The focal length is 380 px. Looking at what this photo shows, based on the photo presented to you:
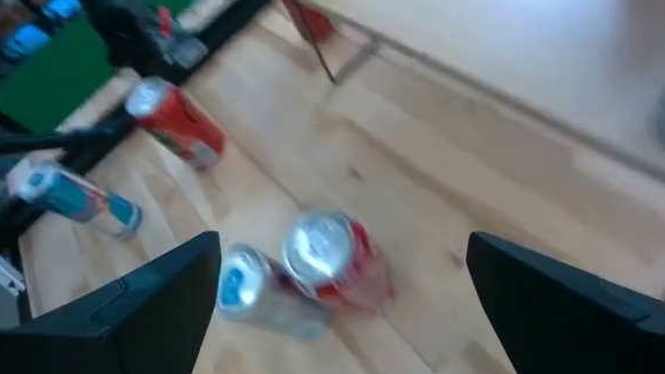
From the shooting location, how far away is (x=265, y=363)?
36.3 cm

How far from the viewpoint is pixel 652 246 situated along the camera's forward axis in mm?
300

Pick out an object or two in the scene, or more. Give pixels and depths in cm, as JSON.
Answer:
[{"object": "red can", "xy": [327, 254], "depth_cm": 25.7}, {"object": "blue can", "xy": [249, 284], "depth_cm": 25.5}]

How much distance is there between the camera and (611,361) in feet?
0.211

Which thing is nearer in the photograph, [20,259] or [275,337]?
[275,337]

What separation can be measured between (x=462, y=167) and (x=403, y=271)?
4.77 inches

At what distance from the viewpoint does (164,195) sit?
52.0 centimetres

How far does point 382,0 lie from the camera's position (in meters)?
0.322

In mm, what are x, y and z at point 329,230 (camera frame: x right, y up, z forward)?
(-3, -30, 265)

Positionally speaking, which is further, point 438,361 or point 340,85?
point 340,85

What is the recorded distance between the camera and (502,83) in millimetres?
244

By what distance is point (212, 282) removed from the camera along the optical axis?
0.096 meters

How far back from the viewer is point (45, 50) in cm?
128.5

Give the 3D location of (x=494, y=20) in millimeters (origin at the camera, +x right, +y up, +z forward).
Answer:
(114, 118, 270)

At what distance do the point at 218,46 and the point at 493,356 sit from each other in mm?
594

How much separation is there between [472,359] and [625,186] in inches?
7.70

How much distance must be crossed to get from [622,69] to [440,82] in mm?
234
